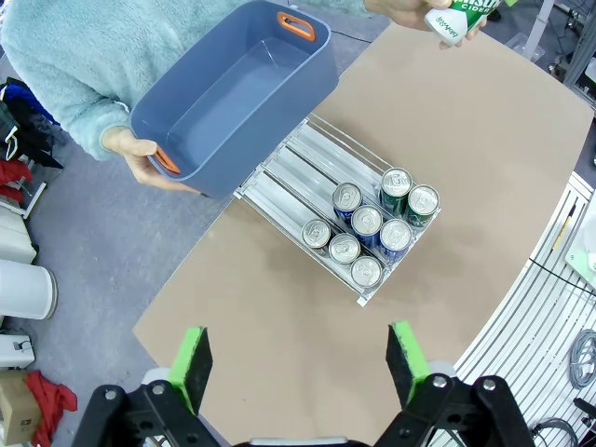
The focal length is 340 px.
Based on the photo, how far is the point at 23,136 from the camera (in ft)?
5.573

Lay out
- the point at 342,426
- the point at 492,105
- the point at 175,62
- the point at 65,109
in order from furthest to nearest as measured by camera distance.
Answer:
the point at 492,105
the point at 342,426
the point at 65,109
the point at 175,62

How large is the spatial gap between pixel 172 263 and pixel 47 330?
1276 millimetres

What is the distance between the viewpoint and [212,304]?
0.715m

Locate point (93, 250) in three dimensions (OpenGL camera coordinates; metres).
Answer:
(-1.355, -0.156, -1.919)

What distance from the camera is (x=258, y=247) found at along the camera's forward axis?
71.8cm

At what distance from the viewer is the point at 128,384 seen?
1.656 m

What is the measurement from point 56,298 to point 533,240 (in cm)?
262.2

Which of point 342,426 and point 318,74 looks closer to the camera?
point 318,74

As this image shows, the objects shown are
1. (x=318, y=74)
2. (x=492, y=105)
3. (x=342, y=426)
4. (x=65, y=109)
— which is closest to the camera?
(x=318, y=74)

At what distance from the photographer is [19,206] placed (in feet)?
6.826

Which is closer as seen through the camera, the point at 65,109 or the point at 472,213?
the point at 65,109

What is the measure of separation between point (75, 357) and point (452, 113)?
2.433 m

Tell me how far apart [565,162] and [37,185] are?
3310mm

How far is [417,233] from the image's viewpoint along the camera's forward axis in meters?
0.635

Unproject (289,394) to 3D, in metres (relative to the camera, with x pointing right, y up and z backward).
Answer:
(-0.021, -0.347, -0.634)

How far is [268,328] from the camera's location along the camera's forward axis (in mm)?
675

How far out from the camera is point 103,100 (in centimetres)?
52.9

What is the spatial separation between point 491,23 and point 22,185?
385.3cm

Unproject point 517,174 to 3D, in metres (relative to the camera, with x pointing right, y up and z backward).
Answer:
(0.476, 0.113, -0.618)

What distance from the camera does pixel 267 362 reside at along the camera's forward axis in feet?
2.162

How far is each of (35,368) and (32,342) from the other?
0.210 meters

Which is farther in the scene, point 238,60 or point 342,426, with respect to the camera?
point 342,426
